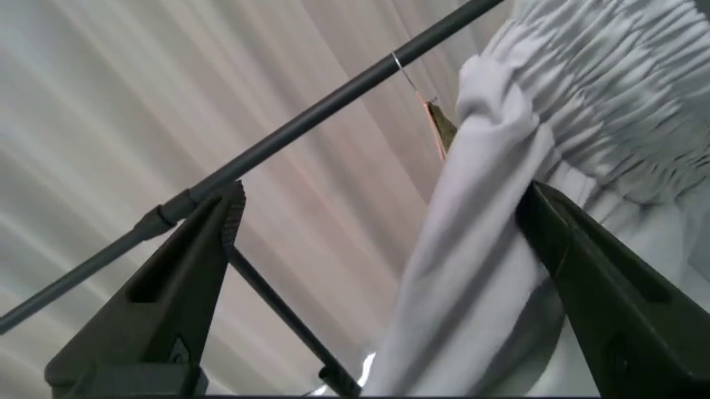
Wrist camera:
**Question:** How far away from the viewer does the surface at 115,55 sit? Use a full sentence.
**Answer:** The distance between the lens and the surface at 115,55 is 93.9 cm.

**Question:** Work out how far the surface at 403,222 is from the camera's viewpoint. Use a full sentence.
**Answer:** The distance between the lens and the surface at 403,222 is 133.2 cm.

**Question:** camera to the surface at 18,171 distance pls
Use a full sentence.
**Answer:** In this image, the depth of the surface at 18,171 is roughly 97.2 cm.

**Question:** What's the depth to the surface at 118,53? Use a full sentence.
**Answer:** The distance between the camera and the surface at 118,53 comes out to 93.9 cm.

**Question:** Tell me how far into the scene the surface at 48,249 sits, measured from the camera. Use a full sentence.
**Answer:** The distance between the camera and the surface at 48,249 comes out to 105.8 cm.

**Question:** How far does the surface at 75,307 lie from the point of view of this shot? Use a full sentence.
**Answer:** From where the picture was taken, the surface at 75,307 is about 113.6 cm away.

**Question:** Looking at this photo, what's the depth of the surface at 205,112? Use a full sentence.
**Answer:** Along the camera's viewing axis, the surface at 205,112 is 104.1 cm out.

